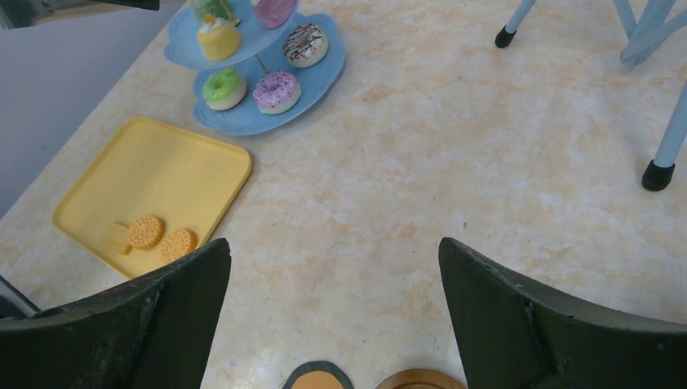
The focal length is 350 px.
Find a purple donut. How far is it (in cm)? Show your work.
Position in the image: (275, 88)
Edges: (255, 101), (294, 76)
Apparent span = √((294 − 255)² + (101 − 76)²) = 46 px
Real span ≈ 6.5 cm
Depth = focal length × real span / apparent span = 350 × 6.5 / 46 = 49.5 cm
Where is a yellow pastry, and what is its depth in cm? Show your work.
Position in the image: (218, 32)
Edges: (198, 31), (237, 48)
Apparent span = √((237 − 198)² + (48 − 31)²) = 43 px
Real span ≈ 5.1 cm
Depth = focal length × real span / apparent span = 350 × 5.1 / 43 = 41.5 cm
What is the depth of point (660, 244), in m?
0.301
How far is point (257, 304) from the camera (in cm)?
38.7
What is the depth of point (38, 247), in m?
0.542
